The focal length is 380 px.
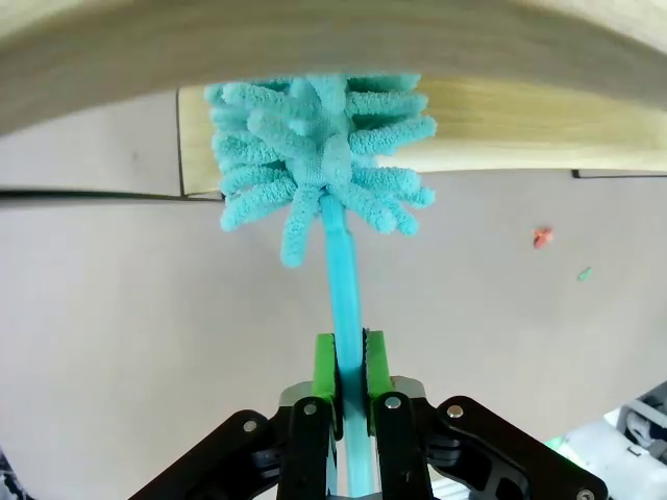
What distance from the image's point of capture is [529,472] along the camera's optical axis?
0.075m

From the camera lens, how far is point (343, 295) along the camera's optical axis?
0.417 ft

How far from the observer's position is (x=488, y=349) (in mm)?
405

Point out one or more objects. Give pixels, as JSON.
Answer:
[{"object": "duster", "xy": [318, 156]}]

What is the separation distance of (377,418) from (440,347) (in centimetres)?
31.7

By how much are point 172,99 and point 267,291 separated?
0.697 feet

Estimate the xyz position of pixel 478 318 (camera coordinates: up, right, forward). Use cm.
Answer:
(-7.0, 16.3, 39.8)

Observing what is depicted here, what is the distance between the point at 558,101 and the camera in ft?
0.661

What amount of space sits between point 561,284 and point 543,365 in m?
0.107

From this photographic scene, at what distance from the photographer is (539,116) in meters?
0.203

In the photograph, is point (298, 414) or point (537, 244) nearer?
point (298, 414)

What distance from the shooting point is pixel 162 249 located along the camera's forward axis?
1.125 ft

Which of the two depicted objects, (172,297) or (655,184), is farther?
(655,184)

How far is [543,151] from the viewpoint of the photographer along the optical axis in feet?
0.682

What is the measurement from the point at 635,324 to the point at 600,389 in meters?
0.114

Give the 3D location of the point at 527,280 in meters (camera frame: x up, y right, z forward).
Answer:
(-0.029, 0.228, 0.401)

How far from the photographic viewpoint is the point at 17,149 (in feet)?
0.984

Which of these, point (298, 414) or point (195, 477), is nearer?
point (195, 477)
